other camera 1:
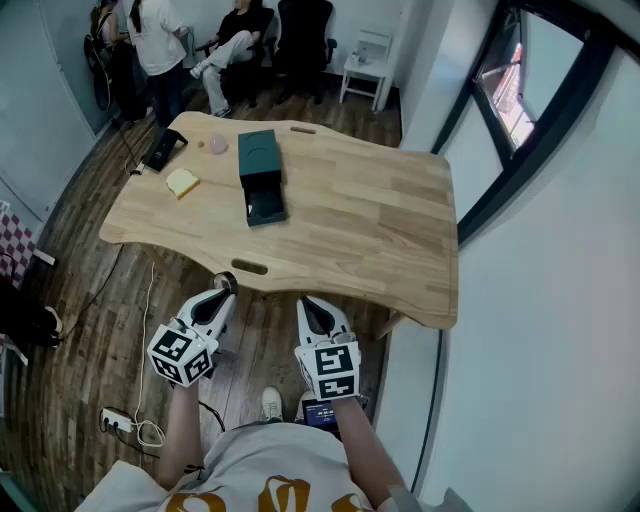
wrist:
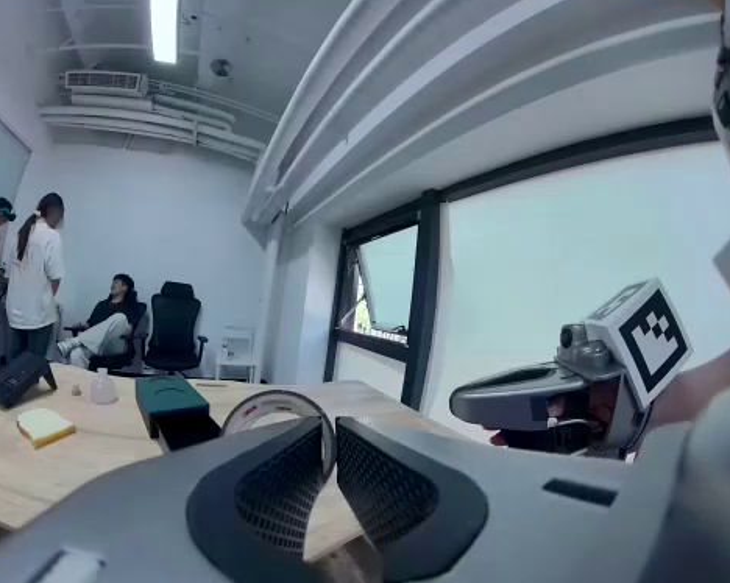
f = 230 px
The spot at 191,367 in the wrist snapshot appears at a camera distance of 1.73 m.
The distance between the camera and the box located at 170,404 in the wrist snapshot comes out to 0.40 m.
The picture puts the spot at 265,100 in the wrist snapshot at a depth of 1.94 m.
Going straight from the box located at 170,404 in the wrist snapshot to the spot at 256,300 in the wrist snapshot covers 2.40 m.
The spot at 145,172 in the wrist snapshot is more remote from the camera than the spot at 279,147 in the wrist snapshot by 0.58 m.
